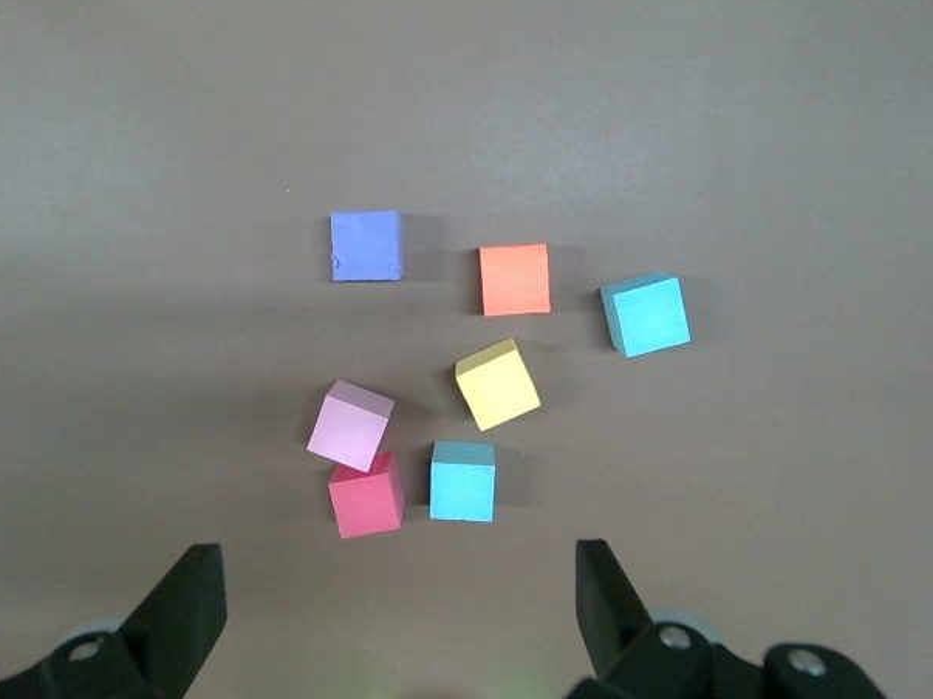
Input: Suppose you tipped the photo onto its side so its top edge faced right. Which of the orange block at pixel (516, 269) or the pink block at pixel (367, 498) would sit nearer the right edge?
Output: the orange block
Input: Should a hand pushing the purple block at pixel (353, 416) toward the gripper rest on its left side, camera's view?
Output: yes
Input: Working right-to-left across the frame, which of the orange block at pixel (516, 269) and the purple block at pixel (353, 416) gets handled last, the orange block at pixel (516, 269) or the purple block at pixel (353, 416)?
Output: the purple block
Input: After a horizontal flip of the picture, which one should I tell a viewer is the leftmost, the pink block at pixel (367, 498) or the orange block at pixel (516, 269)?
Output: the orange block
